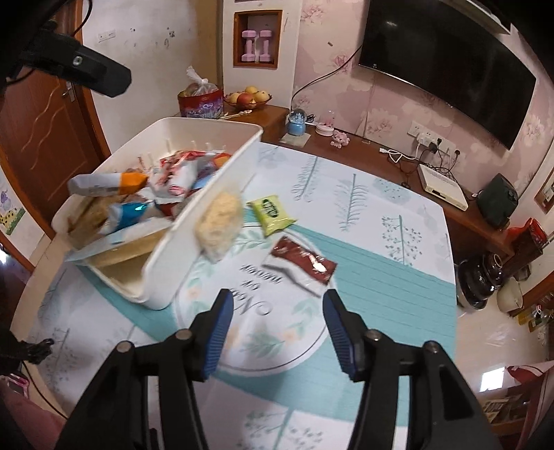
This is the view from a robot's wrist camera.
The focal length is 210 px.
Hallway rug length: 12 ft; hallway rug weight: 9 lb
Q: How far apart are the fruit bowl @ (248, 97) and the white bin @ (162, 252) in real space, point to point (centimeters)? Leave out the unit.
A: 103.2
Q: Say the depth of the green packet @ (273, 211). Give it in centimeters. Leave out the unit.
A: 30.2
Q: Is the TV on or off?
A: Off
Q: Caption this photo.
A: A black gripper hovers over a patterned table with a few snack packets and a bin full of more.
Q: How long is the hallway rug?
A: 12 ft
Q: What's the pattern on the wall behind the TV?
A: The pink wall has a floral pattern.
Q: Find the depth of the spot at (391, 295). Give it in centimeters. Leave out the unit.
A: 25.0
